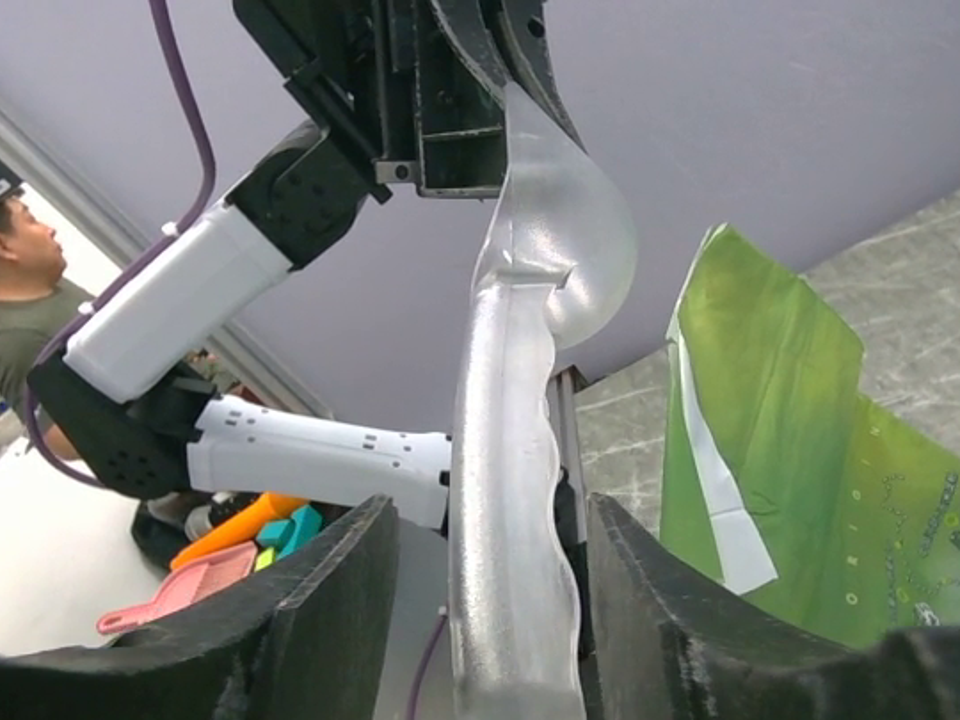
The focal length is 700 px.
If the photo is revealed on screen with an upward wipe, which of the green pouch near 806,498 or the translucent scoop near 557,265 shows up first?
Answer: the green pouch
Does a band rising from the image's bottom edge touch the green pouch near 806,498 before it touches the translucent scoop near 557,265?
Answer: yes
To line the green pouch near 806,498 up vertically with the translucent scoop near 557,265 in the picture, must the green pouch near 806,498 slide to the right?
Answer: no
